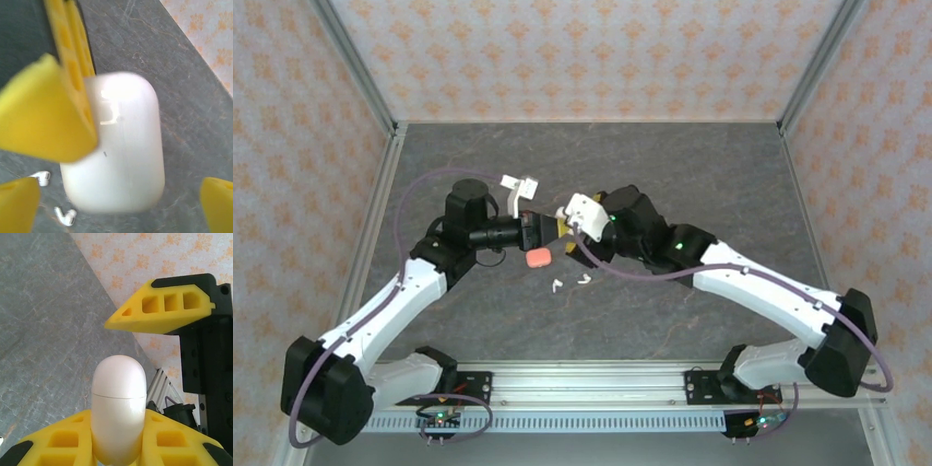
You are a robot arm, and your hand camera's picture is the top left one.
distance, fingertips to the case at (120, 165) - 3 cm
